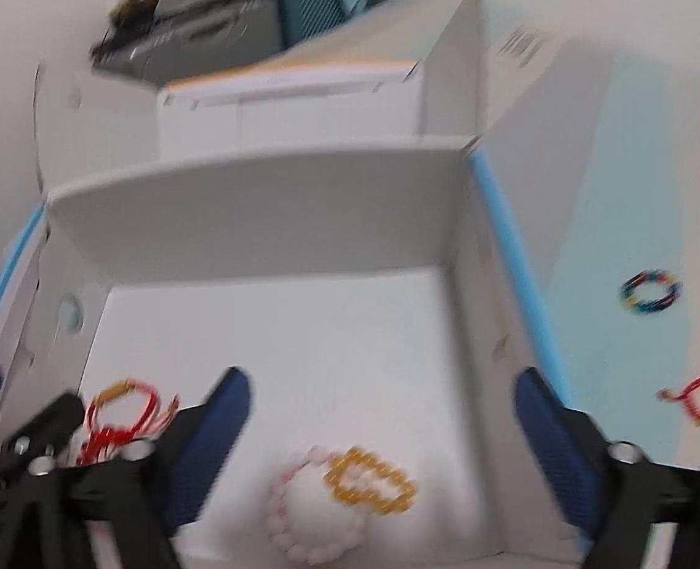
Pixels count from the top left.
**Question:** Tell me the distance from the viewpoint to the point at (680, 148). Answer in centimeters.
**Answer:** ~46.2 cm

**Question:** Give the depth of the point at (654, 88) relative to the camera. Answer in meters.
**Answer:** ~0.609 m

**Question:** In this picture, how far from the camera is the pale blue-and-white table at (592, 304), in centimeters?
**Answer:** ~27.5 cm

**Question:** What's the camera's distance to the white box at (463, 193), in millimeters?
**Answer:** ~242 mm

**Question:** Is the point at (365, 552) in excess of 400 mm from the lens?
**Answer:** no

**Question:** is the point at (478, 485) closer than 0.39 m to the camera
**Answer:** yes

